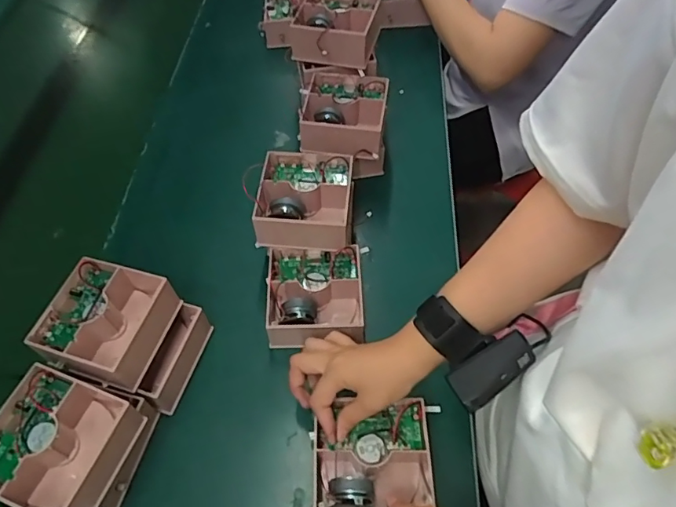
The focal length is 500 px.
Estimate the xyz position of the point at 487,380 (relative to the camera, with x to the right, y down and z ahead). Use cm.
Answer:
(11.5, 9.8, 40.6)

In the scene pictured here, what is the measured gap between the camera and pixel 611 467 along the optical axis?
289 mm

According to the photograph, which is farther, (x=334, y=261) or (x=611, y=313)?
(x=334, y=261)

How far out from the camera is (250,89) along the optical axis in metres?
0.799

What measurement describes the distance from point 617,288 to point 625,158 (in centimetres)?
9.8

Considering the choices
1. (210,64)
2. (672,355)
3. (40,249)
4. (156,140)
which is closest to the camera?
(672,355)

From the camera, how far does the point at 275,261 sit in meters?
0.566

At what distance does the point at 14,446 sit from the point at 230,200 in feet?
1.269

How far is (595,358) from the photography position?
263mm

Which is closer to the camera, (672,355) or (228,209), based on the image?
(672,355)

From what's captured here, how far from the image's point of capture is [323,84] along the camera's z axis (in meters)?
0.650

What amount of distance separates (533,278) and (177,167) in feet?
1.672

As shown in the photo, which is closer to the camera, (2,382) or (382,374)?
(382,374)

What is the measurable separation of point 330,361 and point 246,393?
0.121 metres

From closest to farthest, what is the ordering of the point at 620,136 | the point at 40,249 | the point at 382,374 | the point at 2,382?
the point at 620,136, the point at 382,374, the point at 2,382, the point at 40,249

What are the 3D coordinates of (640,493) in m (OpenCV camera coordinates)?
(0.149, 0.119, 0.266)

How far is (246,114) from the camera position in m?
0.785

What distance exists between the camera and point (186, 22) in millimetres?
1035

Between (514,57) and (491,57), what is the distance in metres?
0.030

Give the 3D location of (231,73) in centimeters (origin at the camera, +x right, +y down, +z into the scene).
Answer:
(-18.0, -30.0, 81.1)

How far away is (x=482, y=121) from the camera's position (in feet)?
3.044

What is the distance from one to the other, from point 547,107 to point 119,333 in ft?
1.386

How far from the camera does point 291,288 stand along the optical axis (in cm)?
53.7
